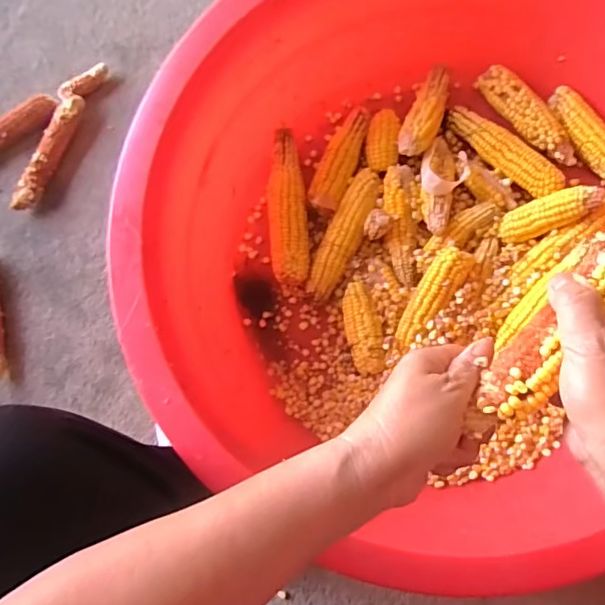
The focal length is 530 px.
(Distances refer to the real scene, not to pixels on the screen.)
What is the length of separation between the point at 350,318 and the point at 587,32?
427mm

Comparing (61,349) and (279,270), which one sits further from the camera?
(61,349)

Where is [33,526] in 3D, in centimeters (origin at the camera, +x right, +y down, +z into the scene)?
(-15.3, 13.2, 31.8)

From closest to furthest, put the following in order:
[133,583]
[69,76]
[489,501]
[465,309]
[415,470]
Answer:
[133,583] < [415,470] < [489,501] < [465,309] < [69,76]

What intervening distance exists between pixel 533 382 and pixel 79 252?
673mm

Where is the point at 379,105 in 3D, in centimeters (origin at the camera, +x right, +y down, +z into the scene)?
(11.1, -26.6, 74.8)

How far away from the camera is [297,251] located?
67.8 cm

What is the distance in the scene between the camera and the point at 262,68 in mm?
672

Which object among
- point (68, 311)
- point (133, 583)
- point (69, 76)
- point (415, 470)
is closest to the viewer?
point (133, 583)

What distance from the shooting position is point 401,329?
2.103 ft

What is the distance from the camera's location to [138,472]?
0.36m

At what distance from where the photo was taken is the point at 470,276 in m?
0.63

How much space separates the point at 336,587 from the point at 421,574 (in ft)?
0.67

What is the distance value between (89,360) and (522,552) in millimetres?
584

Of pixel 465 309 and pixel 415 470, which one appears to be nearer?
pixel 415 470

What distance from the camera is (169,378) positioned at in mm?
537

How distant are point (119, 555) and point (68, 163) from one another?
682 millimetres

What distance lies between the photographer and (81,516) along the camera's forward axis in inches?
13.22

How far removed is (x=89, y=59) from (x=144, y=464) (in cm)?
69.8

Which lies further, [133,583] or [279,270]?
[279,270]

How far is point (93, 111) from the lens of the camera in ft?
2.68

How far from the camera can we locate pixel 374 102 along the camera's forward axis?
0.75 m

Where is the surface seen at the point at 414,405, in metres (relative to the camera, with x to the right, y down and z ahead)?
(0.062, 0.057, 0.280)
